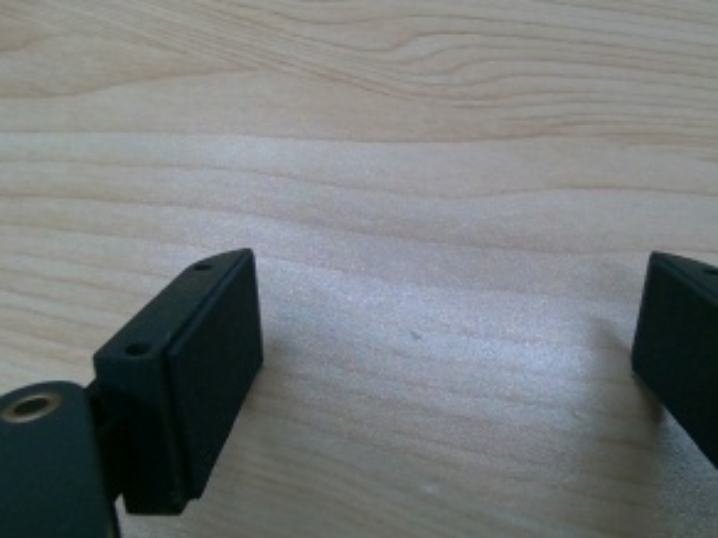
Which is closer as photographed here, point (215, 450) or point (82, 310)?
point (215, 450)

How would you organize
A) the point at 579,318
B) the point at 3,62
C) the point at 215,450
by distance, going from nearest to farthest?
1. the point at 215,450
2. the point at 579,318
3. the point at 3,62

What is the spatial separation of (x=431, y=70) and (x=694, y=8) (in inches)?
3.21

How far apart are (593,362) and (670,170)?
5.4cm

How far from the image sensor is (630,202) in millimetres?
117

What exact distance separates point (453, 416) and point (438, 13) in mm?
113

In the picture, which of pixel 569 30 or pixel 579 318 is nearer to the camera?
pixel 579 318

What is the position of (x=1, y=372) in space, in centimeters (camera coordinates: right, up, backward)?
(-6.8, -2.0, -10.8)

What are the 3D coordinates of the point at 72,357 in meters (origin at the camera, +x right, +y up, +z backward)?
(-0.055, -0.017, -0.109)

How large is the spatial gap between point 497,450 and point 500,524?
1.2 cm

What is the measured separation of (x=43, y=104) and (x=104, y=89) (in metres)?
0.015

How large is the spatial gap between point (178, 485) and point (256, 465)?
0.029 metres

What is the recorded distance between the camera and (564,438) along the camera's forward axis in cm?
9.4

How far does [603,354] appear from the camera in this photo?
0.101 meters

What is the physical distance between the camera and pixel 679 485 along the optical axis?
89 millimetres

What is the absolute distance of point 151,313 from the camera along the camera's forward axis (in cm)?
7.4

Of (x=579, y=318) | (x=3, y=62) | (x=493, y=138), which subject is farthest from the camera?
(x=3, y=62)

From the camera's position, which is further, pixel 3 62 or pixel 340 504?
pixel 3 62

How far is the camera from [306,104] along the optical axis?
136 millimetres

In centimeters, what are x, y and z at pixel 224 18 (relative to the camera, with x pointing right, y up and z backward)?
(-3.7, 7.0, -15.3)

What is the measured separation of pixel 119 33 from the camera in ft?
0.500

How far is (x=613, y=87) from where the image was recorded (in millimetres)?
133

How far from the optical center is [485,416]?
97 mm
